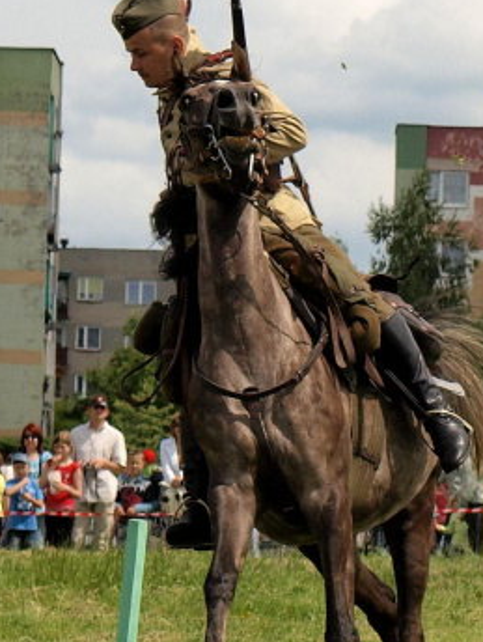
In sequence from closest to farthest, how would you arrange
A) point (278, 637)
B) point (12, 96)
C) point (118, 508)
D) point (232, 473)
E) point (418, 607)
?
point (232, 473), point (418, 607), point (278, 637), point (118, 508), point (12, 96)

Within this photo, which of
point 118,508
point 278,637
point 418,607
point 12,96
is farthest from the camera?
point 12,96

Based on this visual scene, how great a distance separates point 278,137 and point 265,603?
21.7ft

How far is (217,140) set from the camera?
7.88 meters

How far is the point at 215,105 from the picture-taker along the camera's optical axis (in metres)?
7.89

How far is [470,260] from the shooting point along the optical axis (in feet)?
255

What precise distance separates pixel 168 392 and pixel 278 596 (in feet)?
21.0

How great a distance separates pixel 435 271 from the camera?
71452 mm

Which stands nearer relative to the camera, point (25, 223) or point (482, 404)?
point (482, 404)

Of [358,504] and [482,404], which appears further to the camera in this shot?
[482,404]

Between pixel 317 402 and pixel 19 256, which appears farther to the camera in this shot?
pixel 19 256

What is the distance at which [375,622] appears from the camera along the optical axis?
9911 millimetres

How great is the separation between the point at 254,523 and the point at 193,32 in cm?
229

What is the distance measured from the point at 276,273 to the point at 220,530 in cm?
128

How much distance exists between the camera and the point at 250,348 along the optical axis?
27.2 feet

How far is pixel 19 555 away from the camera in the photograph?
16.3 metres

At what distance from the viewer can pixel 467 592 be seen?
16098 mm

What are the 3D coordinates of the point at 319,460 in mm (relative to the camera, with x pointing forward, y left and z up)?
(8265, -339, -602)

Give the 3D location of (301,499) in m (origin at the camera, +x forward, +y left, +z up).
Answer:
(8.27, -0.26, -0.77)

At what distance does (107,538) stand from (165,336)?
12739 mm

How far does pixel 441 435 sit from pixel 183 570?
7.13 m

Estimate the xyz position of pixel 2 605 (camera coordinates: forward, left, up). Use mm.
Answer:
(14071, 1773, -2114)

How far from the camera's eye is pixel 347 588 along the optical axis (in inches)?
329
